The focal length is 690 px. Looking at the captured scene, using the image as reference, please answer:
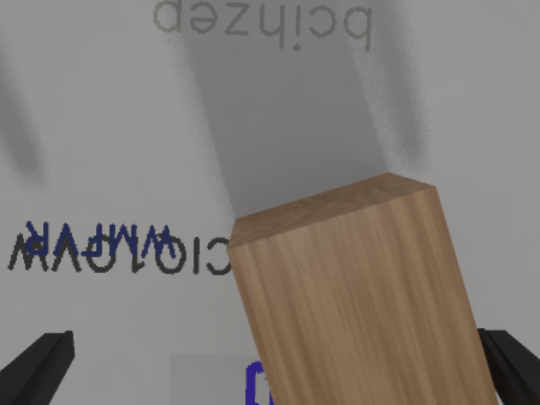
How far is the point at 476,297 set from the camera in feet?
0.634

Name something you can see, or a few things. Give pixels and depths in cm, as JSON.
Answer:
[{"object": "block", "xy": [373, 347], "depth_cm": 14.1}]

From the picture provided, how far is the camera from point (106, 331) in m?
0.193

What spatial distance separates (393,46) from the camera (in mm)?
186

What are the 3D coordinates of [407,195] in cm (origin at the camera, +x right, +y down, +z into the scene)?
(2.8, -0.1, 13.8)

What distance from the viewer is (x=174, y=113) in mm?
187

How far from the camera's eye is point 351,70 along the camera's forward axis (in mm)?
187

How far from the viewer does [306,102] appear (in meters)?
0.187

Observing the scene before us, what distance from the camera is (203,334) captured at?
19.3cm

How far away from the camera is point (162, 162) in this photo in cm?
18.9

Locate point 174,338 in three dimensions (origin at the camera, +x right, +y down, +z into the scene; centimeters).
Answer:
(-2.6, 3.8, 19.3)
